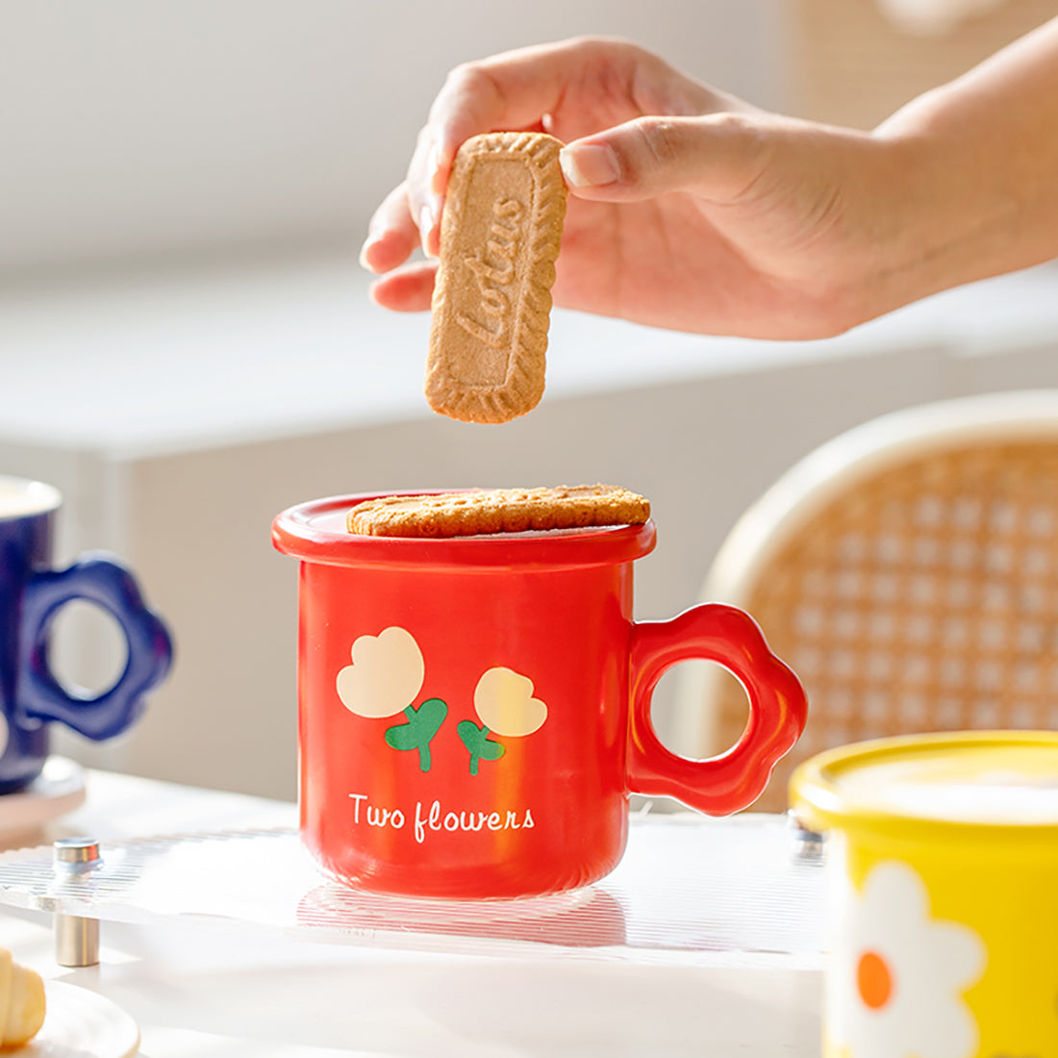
the small cookie @ (496, 512) length estimate = 72mm.
estimated width of the flower-shaped mug handle @ (764, 709) = 43mm.
the red ceramic mug @ (500, 707) physical width = 118mm.
distance from camera to the red ceramic mug @ (500, 707) = 582mm.
